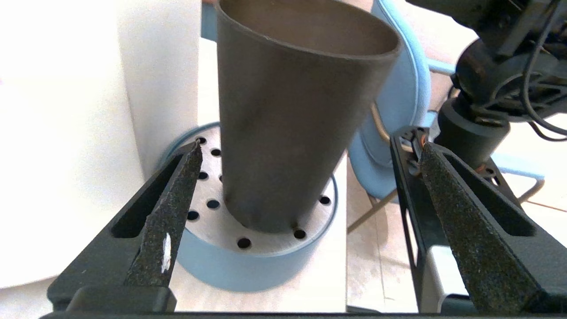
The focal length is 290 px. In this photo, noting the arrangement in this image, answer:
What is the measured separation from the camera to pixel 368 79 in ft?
0.356

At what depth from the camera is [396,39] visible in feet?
0.403

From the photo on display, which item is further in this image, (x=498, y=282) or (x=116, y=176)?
(x=116, y=176)

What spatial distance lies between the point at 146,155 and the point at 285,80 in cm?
10.6

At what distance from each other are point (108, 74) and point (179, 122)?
0.268 ft

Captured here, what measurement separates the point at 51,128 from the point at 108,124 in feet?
0.071

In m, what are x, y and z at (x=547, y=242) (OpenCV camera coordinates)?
(0.068, 0.021, 0.074)

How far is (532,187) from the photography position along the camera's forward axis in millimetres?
756

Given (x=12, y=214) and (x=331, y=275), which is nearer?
(x=12, y=214)

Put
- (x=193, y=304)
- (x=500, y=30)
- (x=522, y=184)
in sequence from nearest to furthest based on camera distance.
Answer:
1. (x=193, y=304)
2. (x=500, y=30)
3. (x=522, y=184)

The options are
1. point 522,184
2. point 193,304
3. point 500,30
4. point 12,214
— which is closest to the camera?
point 12,214

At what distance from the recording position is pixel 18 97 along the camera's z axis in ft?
0.341

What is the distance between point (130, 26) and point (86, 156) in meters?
0.064

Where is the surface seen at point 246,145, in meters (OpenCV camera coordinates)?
(-0.018, -0.008, 0.137)

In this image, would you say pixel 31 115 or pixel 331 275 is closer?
pixel 31 115

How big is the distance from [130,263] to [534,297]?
9.5 cm

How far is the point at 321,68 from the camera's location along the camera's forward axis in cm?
10.1

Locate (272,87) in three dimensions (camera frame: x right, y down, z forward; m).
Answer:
(-0.004, -0.028, 0.110)

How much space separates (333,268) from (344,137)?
5.22 inches

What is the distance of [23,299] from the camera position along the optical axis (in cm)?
17.6

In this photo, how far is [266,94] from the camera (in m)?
0.113

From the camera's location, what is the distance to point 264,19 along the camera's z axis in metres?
0.149

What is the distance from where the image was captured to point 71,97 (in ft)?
0.379
